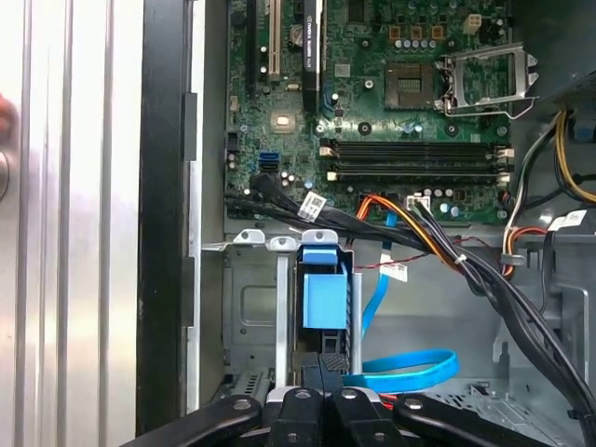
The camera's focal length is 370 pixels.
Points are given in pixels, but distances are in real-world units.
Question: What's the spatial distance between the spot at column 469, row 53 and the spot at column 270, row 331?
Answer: ~0.292 meters

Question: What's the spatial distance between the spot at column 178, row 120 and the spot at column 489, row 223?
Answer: ~0.273 meters

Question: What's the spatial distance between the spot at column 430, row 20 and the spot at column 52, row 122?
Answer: ~0.359 meters

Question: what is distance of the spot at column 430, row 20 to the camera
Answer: ~0.319 meters

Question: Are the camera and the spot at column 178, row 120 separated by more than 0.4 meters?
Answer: no

